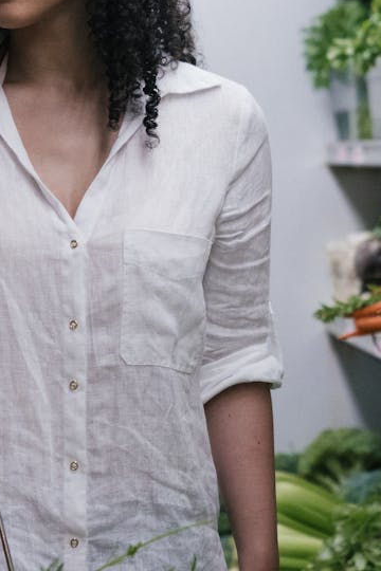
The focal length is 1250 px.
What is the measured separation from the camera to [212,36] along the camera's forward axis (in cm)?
432

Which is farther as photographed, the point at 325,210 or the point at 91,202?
the point at 325,210

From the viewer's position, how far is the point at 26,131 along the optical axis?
2.03m

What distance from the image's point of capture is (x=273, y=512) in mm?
2187

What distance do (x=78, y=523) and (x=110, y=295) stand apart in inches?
13.8

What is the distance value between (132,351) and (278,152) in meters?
2.54

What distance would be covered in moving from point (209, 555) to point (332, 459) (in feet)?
7.77

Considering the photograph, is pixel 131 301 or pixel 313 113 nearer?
pixel 131 301

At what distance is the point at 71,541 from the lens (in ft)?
6.23

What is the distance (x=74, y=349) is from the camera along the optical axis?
6.27 feet

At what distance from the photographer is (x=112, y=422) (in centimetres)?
193

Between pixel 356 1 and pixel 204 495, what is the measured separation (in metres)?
2.52

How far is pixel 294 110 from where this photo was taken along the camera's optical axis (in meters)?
4.41

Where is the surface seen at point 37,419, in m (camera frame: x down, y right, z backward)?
(0.20, -0.23, -1.90)

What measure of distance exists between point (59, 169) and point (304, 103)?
8.29 feet

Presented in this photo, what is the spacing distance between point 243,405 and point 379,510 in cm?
162

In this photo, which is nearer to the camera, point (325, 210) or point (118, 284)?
point (118, 284)

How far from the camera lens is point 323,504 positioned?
415 centimetres

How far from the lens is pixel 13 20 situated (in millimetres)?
1918

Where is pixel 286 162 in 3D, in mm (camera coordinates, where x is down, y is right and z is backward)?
(-434, 337, -4398)

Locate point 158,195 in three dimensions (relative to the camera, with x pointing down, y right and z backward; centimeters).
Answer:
(-15, -5, -200)
